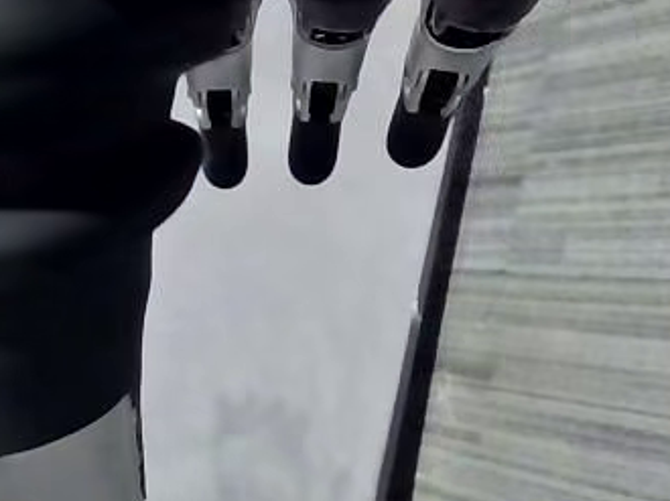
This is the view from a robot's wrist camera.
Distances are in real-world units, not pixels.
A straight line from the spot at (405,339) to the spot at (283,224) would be 24.6 centimeters long.
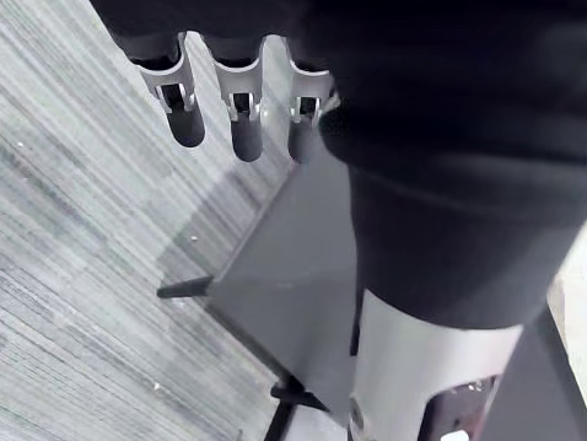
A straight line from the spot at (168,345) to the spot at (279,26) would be 72.1 centimeters long.
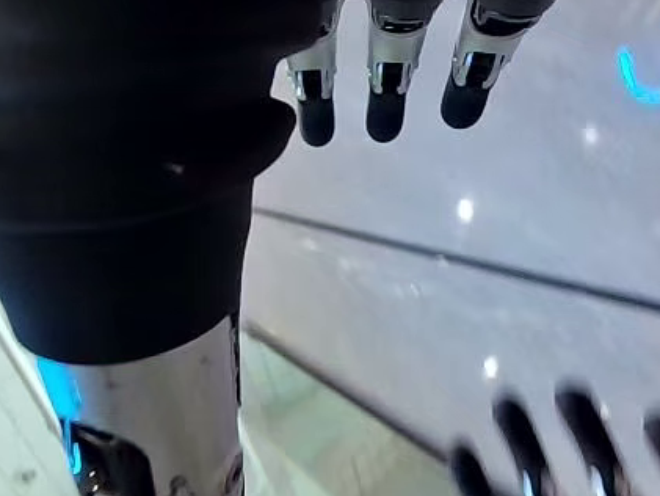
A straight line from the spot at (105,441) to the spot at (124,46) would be 6.4 centimeters long.
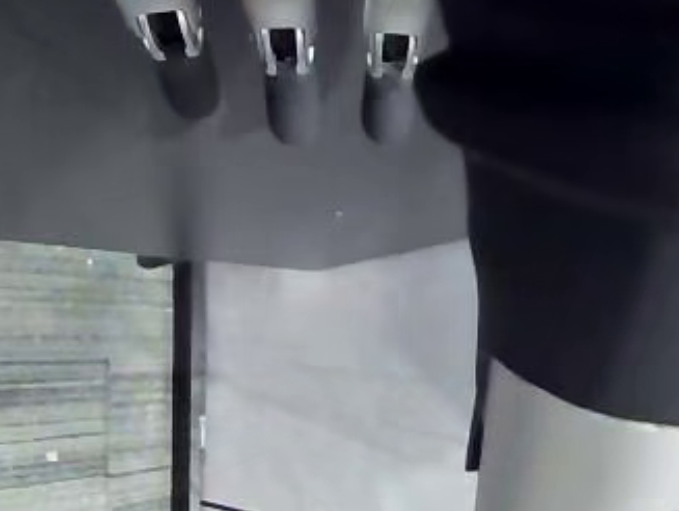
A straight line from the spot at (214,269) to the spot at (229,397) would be 15.2 centimeters long.
